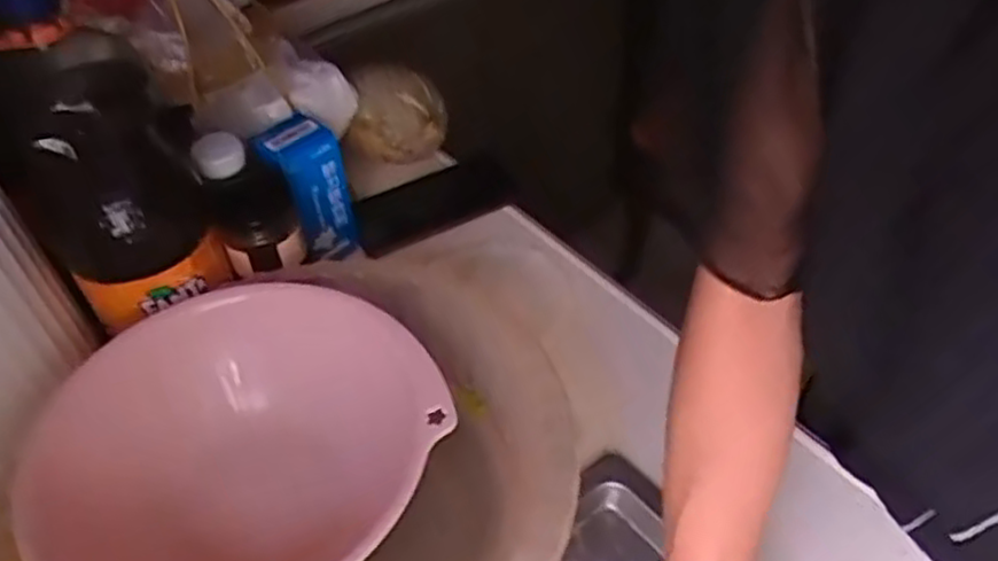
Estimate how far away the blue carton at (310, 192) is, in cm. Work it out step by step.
Endpoints: (282, 121), (349, 253)
Physical span ~ 13.1 cm
Apparent span = sqrt((349 - 282)**2 + (253 - 121)**2) = 148 px
Focal length ~ 810 px
Depth = focal length * physical span / apparent span = 810 * 13.1 / 148 = 71.7 cm
